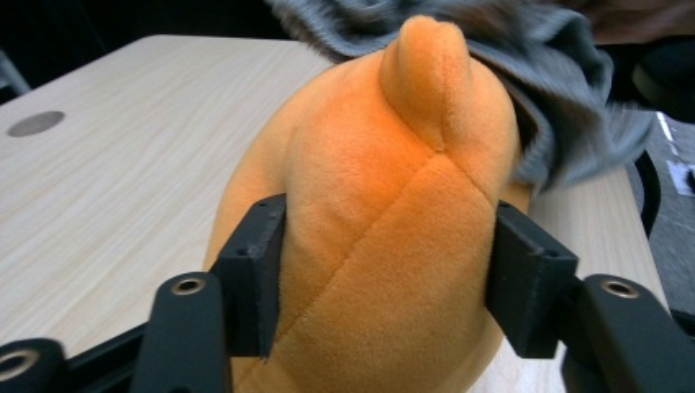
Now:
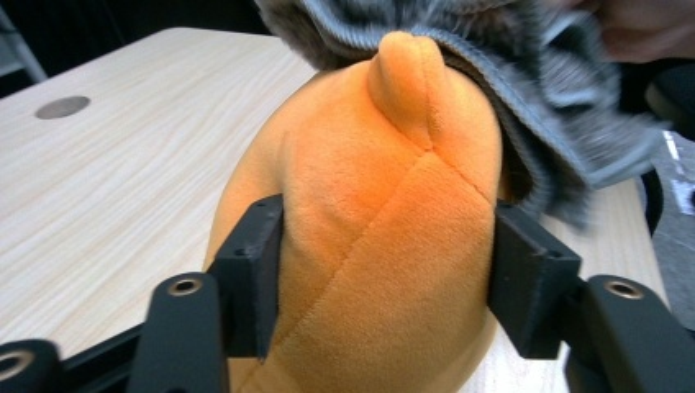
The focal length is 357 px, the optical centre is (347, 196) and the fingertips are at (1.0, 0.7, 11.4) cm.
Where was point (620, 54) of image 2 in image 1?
[620, 37]
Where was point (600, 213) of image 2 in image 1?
[592, 202]
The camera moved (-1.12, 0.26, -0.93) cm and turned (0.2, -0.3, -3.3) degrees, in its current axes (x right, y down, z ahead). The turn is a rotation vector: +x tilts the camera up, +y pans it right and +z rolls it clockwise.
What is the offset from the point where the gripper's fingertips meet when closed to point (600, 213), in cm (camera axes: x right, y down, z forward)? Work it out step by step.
Match in image 1: (592, 202)
Lens distortion: small
Corrected for the turn = (592, 202) rotated by (-0.2, 0.3, 3.3) degrees = (594, 217)
Disparity in x = 594 - 600 = -6 px, too small to triangulate
Depth ≈ 23.1 cm
Right of the camera ≈ 16.6 cm
Down from the camera ≈ 1.1 cm
From the fingertips = (right, down, depth) - fingertips = (16.6, 1.1, 23.1) - (1.0, 0.7, 11.4) = (15.6, 0.4, 11.7) cm
If I closed now, would that point be between the fingertips? no
